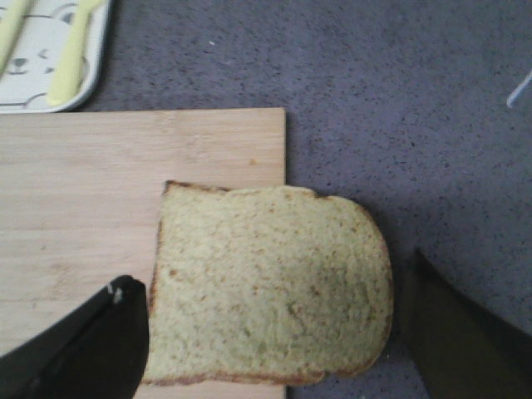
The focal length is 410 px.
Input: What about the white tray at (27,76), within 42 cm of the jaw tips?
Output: yes
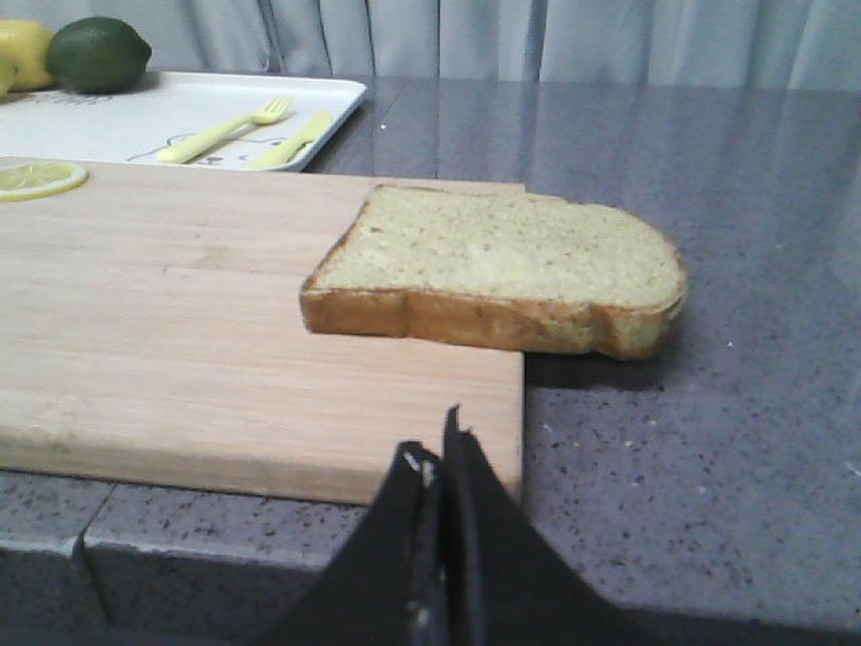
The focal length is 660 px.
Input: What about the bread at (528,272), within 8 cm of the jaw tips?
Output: no
